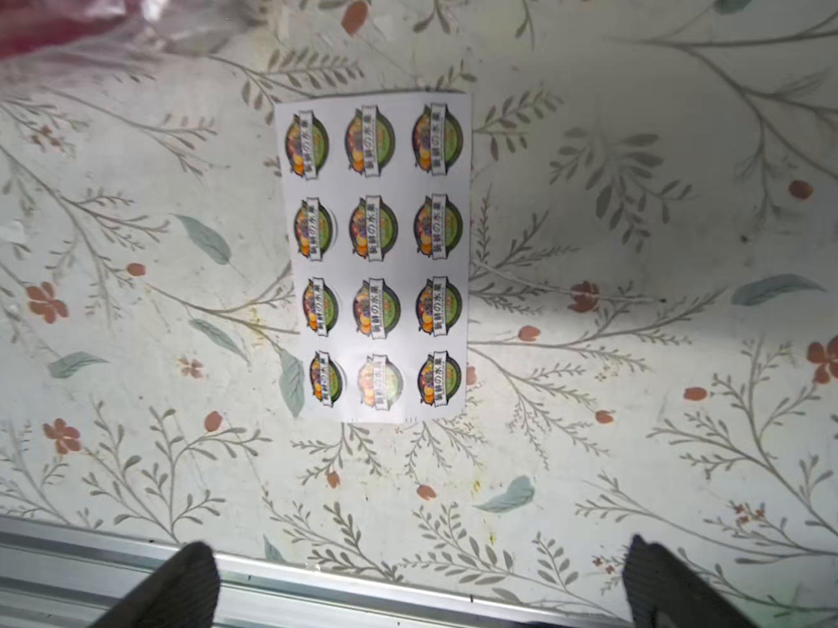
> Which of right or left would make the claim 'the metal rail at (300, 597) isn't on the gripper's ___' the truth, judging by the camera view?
right
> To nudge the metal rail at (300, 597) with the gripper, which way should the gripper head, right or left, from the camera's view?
left
